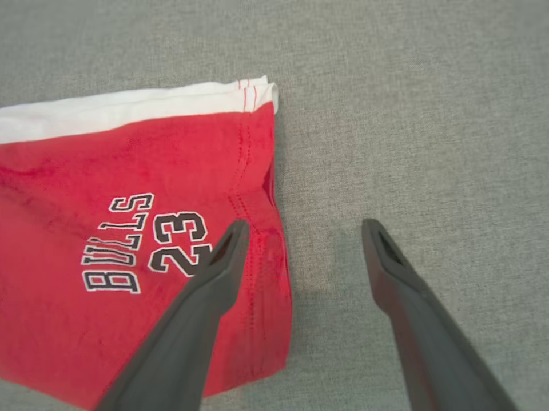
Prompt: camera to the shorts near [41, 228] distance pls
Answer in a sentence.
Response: Its depth is about 0.147 m.

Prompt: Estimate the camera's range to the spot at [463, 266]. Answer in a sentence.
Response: The camera is 0.141 m from the spot at [463, 266].

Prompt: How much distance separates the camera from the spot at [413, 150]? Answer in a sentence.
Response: I'd estimate 0.151 m.

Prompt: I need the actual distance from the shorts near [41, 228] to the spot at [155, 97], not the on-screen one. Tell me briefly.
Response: Roughly 0.090 m.

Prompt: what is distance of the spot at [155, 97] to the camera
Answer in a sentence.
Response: The spot at [155, 97] sits about 0.162 m away.

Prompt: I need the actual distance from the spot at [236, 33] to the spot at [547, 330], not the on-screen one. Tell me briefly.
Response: About 0.246 m.

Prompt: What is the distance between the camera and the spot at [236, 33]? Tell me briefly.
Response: 0.179 m or so.

